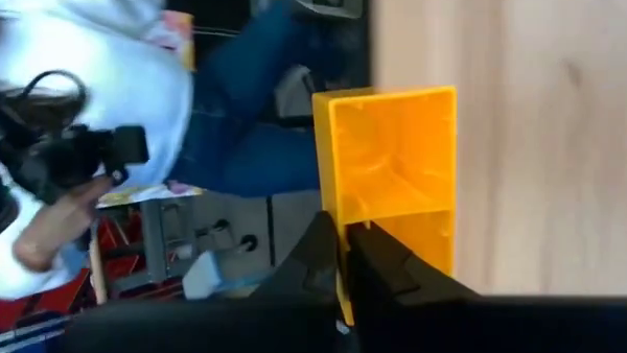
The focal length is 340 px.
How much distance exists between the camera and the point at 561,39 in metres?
0.150

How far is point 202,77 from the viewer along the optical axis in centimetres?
76.6

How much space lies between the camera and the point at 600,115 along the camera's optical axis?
0.474ft

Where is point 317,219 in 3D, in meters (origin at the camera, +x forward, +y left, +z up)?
(0.096, -0.001, -0.012)

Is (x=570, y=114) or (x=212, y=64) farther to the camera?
(x=212, y=64)

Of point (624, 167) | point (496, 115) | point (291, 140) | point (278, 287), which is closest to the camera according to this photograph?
point (278, 287)

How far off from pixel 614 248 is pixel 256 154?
0.729m

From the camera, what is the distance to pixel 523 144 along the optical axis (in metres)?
0.170

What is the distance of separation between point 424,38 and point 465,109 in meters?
0.050

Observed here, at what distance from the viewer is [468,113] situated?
190 mm

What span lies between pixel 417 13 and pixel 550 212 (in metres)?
0.133

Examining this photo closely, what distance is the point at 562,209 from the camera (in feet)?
0.530

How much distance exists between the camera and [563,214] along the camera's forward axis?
6.36 inches

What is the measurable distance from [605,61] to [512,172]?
0.061m

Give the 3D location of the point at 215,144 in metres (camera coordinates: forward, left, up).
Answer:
(0.772, 0.224, 0.073)

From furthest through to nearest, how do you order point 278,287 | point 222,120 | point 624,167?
point 222,120, point 624,167, point 278,287

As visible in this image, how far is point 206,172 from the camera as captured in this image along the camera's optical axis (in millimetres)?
783

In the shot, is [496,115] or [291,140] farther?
[291,140]

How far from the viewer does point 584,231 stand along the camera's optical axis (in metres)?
0.156

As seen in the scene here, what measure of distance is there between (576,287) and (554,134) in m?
0.073

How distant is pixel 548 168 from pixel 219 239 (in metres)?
2.252

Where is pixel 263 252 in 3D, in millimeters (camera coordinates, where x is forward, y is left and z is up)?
(2269, 333, -504)

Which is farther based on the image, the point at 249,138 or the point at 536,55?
the point at 249,138
